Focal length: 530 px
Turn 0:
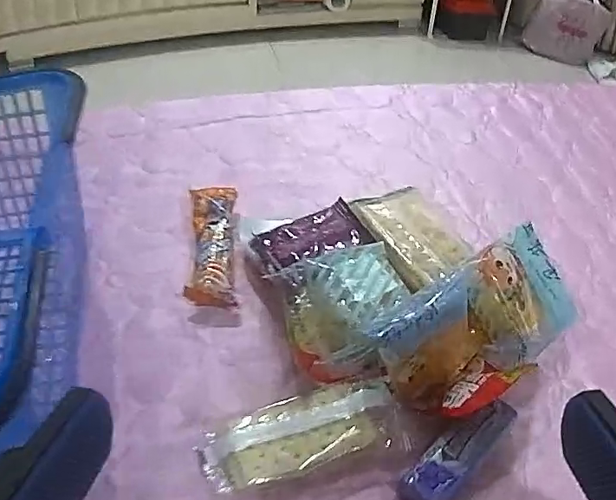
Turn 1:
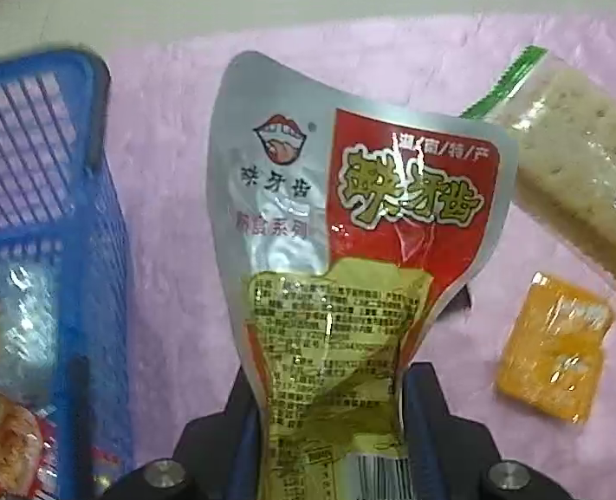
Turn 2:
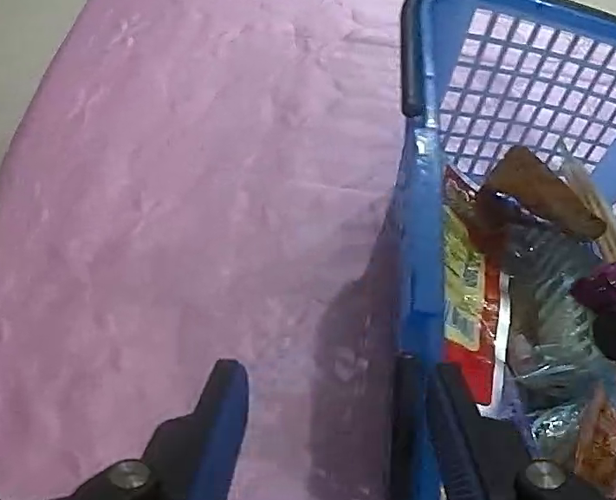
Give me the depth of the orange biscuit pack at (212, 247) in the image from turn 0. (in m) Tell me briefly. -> Roughly 0.360 meters from the viewpoint.
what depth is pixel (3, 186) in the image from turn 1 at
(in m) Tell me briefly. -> Maybe 0.311 meters.
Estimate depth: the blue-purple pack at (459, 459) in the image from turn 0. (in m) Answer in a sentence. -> That's 0.261 meters.
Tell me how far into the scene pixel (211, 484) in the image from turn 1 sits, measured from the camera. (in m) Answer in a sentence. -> That's 0.081 meters.
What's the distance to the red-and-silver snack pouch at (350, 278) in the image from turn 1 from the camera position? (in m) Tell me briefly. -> Roughly 0.115 meters.
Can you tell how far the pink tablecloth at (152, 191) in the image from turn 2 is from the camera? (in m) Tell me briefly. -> Close to 0.290 meters.
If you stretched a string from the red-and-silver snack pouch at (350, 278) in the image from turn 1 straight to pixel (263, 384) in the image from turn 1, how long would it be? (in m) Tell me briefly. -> Straight line: 0.029 meters.
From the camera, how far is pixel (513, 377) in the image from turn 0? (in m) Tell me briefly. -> About 0.272 meters from the camera.
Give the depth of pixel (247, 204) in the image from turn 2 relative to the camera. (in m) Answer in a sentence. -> That's 0.292 meters.
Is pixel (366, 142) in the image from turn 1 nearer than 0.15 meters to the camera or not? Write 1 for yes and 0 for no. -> 1
